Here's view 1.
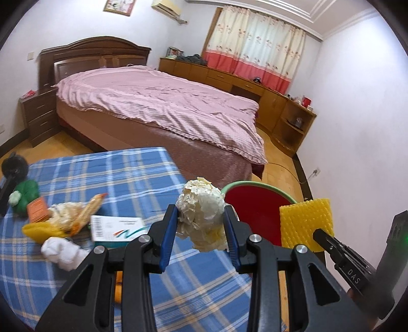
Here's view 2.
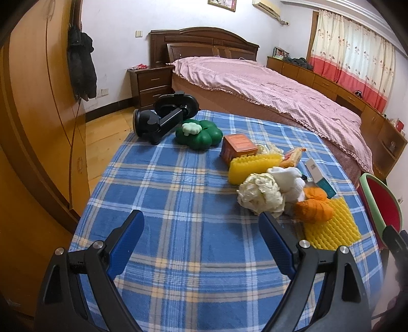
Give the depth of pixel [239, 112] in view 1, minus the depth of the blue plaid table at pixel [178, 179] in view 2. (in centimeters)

94.2 centimetres.

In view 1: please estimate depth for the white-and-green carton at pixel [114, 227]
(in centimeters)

19.9 centimetres.

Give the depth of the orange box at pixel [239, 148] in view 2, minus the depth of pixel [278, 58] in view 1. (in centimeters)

-202.9 centimetres.

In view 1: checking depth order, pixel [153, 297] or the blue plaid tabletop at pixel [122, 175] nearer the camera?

Pixel [153, 297].

